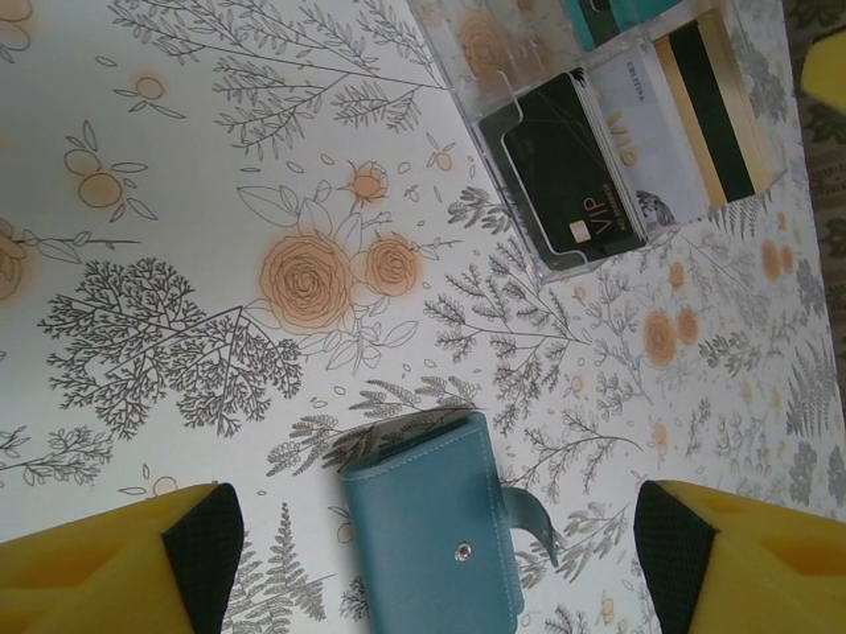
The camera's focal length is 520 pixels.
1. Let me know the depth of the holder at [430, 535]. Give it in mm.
215 mm from the camera.
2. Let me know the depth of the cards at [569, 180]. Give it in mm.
262 mm from the camera.
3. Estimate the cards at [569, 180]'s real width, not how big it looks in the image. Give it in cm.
About 6.0 cm across.
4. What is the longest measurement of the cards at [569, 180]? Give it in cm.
It's about 9.2 cm long.
